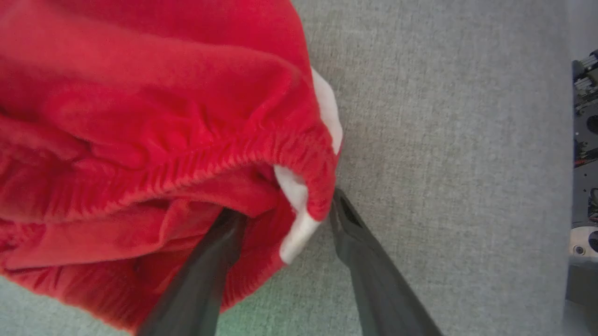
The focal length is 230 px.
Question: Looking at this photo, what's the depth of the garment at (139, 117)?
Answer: 82 mm

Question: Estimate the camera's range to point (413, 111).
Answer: 99 mm

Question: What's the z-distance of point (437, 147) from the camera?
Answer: 97 mm

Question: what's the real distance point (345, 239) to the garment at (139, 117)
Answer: 86 mm

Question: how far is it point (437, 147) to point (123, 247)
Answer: 129 mm

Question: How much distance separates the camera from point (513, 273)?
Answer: 91 mm

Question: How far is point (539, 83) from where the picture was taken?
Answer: 97 mm

